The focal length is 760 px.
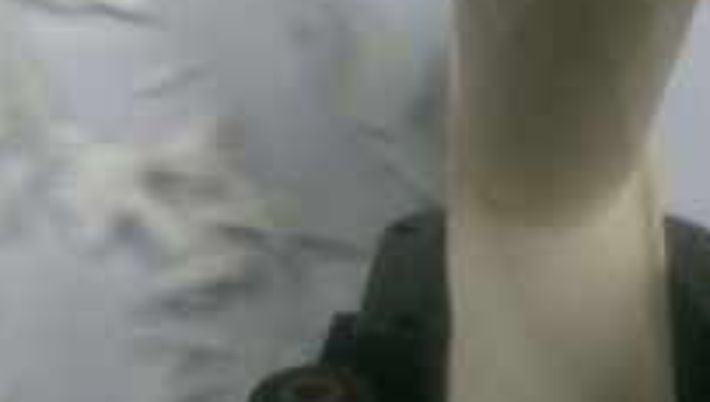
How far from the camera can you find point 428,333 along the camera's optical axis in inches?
3.07

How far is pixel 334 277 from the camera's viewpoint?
0.502 ft

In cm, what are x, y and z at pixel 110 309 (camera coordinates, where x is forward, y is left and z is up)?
(13.8, 4.1, -1.9)

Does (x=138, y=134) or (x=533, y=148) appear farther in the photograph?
(x=138, y=134)

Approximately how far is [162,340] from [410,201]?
0.06 m

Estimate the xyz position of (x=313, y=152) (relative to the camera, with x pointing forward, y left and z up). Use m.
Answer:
(0.163, 0.008, 0.010)

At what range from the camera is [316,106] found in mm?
168

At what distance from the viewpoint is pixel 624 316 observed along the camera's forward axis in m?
0.09

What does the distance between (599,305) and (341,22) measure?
0.11 m

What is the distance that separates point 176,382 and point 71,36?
6.9 cm

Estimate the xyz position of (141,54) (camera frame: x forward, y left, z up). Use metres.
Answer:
(0.159, 0.040, 0.028)

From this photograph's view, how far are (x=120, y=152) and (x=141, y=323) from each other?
3.3cm

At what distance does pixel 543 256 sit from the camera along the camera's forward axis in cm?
9.1

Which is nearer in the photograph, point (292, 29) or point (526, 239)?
point (526, 239)

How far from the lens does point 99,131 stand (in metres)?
0.15

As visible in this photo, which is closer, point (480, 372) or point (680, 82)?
point (480, 372)

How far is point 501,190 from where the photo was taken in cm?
9.5

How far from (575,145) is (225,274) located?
0.08 metres

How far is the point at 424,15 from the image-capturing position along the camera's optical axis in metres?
0.19

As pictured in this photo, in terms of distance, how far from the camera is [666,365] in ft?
0.27

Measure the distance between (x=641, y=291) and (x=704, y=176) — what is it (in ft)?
0.43

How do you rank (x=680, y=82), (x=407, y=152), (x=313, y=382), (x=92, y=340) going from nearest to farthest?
(x=313, y=382), (x=92, y=340), (x=407, y=152), (x=680, y=82)

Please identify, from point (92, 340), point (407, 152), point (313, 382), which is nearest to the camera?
point (313, 382)
